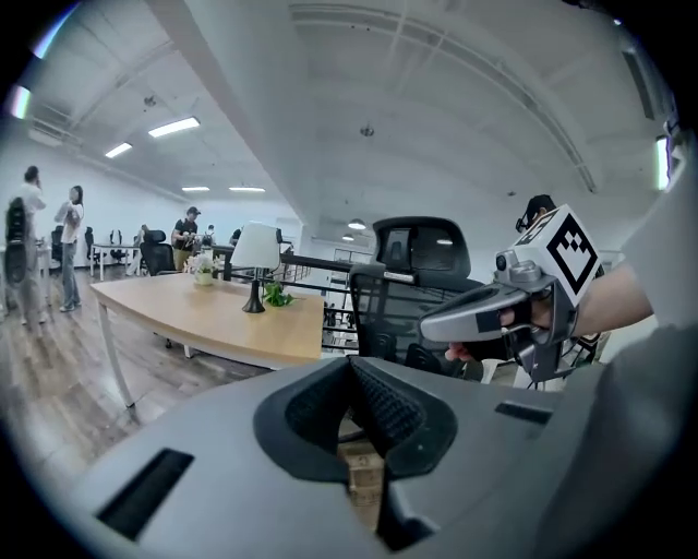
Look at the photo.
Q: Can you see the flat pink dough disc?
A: No
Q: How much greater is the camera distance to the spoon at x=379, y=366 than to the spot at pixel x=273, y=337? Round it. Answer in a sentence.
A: I don't see any spoon in this image.
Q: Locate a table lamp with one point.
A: x=255, y=262
